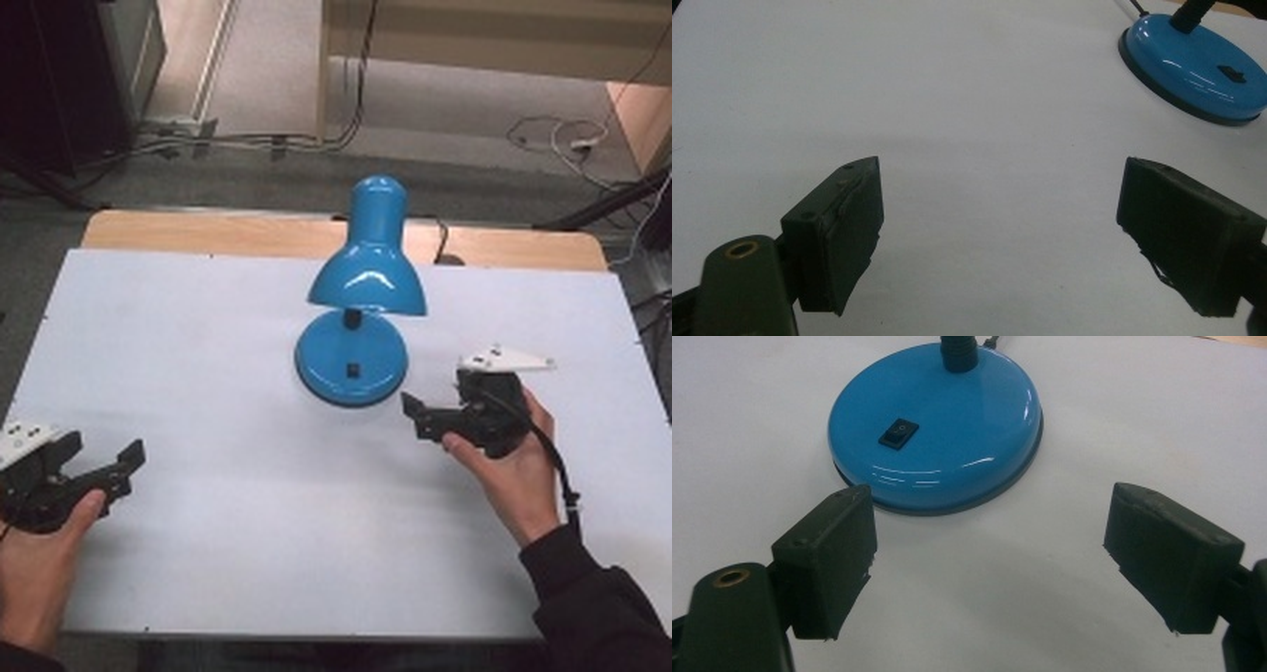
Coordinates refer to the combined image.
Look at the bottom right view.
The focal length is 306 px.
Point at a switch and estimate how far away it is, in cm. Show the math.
Pixel: (899, 434)
Edge pixels: (887, 446), (909, 421)
Size in the image = √((909 - 887)² + (446 - 421)²) = 33 px
Actual size ≈ 2.0 cm
Distance = focal length × actual size / size in the image = 306 × 2.0 / 33 = 18.5 cm
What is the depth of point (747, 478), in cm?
20.2
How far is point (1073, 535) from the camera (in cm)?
16.4
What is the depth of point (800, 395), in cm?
24.6
